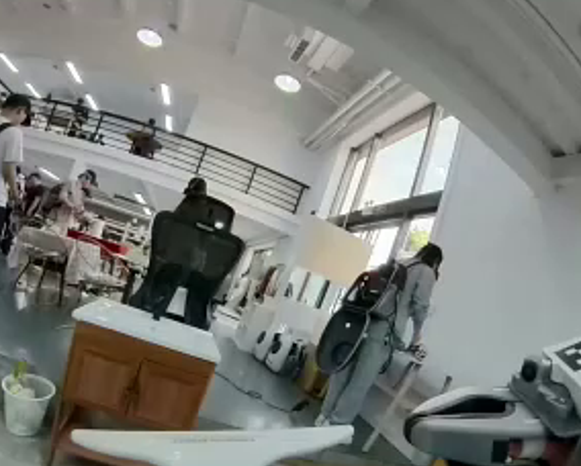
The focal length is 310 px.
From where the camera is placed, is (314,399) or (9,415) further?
(314,399)

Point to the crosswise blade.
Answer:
(211,444)

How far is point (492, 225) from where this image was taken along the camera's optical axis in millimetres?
2723

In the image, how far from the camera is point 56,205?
10.871 ft

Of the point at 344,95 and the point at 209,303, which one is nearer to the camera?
the point at 209,303

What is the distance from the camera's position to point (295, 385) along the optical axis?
3.002 meters

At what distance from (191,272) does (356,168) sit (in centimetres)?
565.4

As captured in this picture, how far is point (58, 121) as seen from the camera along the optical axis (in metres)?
6.037

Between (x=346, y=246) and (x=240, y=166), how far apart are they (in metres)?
3.947

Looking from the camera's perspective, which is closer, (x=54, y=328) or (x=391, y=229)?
(x=54, y=328)

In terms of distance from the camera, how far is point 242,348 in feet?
12.208

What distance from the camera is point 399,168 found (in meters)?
5.342

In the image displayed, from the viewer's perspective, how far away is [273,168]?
24.635 feet

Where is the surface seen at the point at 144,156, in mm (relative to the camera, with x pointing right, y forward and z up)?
(-3145, 6677, 1875)

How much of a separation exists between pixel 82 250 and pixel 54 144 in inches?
203.99

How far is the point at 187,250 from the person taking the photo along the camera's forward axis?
1.650 m

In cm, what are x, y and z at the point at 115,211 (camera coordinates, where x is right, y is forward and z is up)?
(-372.9, 625.2, 66.2)

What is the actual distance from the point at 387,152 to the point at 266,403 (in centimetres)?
512.4
